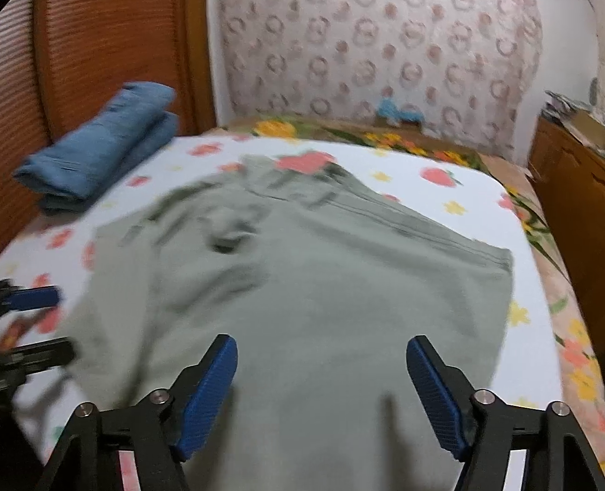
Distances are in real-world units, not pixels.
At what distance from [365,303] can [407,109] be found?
1963 millimetres

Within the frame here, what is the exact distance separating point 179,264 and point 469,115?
2.02 m

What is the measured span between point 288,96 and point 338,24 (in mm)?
671

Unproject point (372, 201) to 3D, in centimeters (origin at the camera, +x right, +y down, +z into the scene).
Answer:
(6.8, -4.4, 27.8)

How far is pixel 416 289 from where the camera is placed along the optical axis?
18.7 cm

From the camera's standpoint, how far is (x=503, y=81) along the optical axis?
131.8 cm

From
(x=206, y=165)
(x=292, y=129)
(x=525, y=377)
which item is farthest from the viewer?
(x=292, y=129)

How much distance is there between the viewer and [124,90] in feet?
1.36

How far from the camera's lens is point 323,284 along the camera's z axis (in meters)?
0.19

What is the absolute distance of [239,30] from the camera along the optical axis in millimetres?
1697

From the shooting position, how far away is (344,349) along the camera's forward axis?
0.500ft

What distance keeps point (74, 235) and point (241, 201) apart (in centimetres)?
22.2

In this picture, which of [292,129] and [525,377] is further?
[292,129]

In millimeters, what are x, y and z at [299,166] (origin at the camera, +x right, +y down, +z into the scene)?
(-4, -100, 355)

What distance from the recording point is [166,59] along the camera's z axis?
0.96 metres

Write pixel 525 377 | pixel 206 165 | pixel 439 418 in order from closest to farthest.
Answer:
1. pixel 439 418
2. pixel 525 377
3. pixel 206 165

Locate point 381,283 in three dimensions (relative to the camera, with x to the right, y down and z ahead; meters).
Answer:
(0.053, 0.026, 0.190)

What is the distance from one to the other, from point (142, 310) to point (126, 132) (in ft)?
1.02

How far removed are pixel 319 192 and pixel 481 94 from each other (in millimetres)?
1891

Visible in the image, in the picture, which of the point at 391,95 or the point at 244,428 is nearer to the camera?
the point at 244,428

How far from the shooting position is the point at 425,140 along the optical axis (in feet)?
4.03

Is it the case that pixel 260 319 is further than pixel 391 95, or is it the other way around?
pixel 391 95

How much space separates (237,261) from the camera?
204 millimetres
